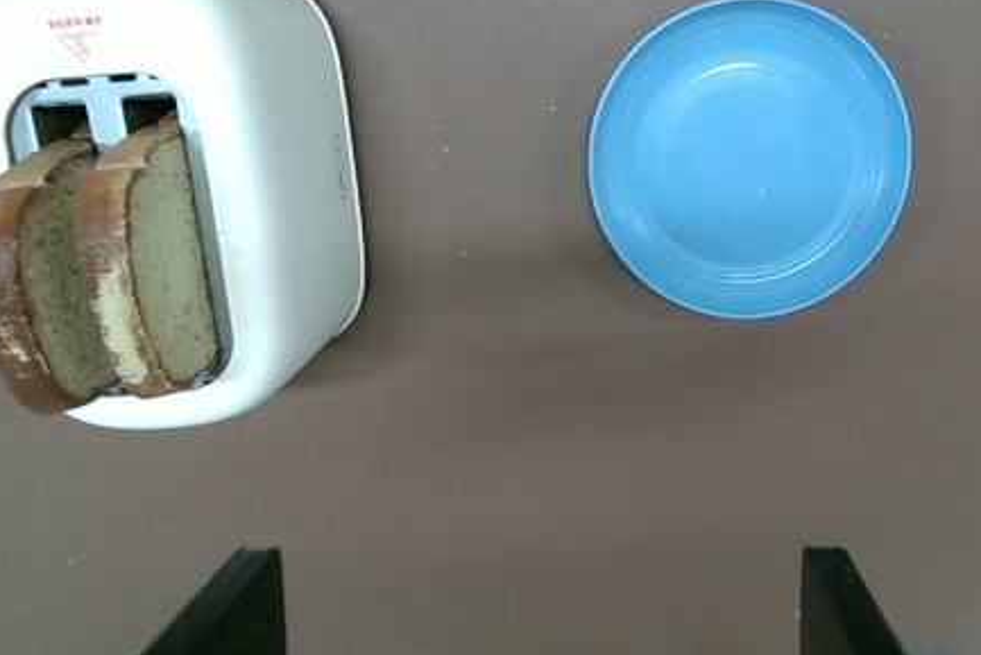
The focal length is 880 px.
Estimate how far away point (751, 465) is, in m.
0.607
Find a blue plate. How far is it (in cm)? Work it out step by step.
Pixel: (751, 152)
Edge pixels: (633, 273), (866, 41)
Apparent span = sqrt((866 - 633)^2 + (273 - 41)^2) = 329 px
Physical span: about 20.0 cm
Distance = focal length * physical span / apparent span = 880 * 20.0 / 329 = 53.5 cm
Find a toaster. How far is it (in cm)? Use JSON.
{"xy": [288, 134], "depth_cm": 44.5}
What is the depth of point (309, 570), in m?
0.623
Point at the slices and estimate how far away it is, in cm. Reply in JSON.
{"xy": [91, 266], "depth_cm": 33.7}
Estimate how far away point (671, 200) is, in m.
0.562
